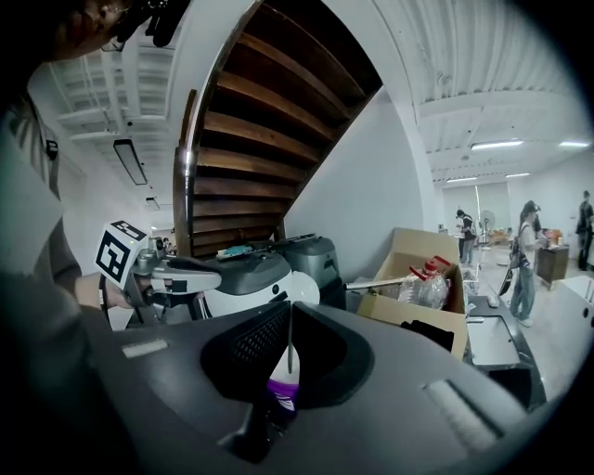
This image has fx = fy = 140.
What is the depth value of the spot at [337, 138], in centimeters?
Approximately 125.6 cm
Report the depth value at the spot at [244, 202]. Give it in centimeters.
Approximately 154.0 cm
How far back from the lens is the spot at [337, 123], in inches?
Approximately 46.4 in
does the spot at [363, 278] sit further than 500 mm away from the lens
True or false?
True
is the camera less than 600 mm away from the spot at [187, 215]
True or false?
False
